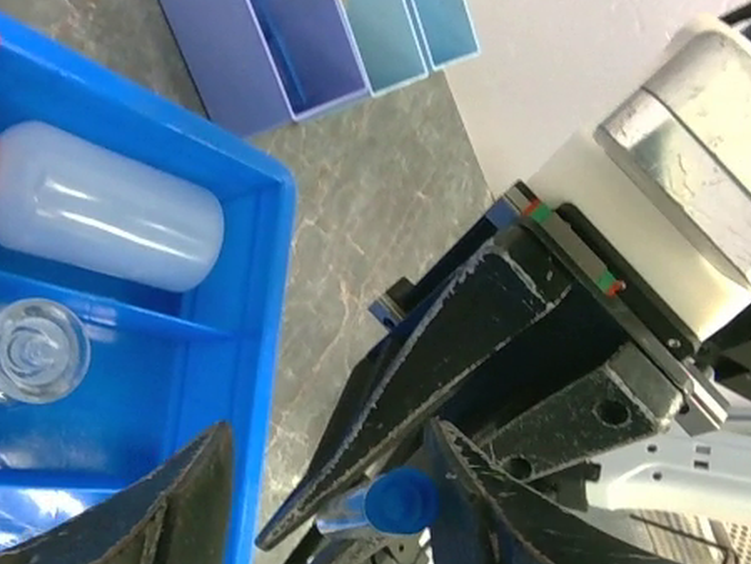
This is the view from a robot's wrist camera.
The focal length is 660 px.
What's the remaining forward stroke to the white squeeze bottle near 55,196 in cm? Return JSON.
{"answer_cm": 15.2}
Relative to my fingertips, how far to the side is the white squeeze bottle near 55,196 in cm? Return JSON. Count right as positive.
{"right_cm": -12.0}
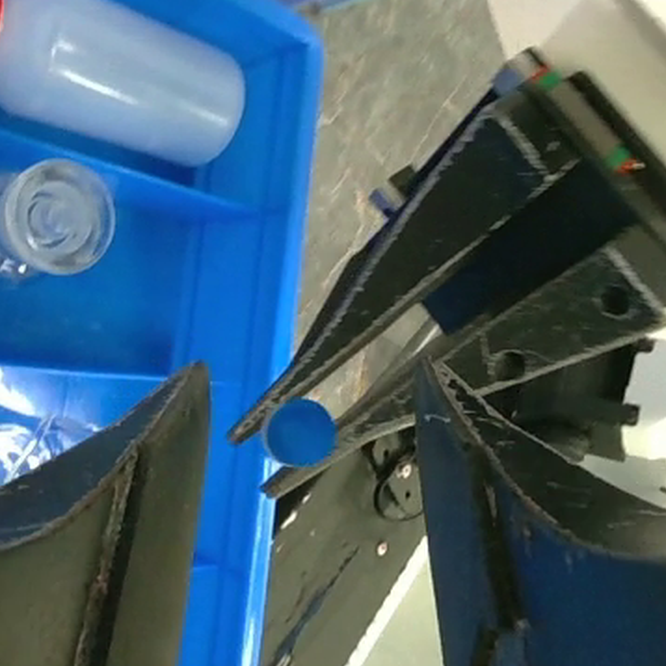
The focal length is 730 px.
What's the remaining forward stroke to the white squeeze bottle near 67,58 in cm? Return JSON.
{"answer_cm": 17.1}
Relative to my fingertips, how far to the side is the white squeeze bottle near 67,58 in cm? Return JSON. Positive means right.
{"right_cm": -9.8}
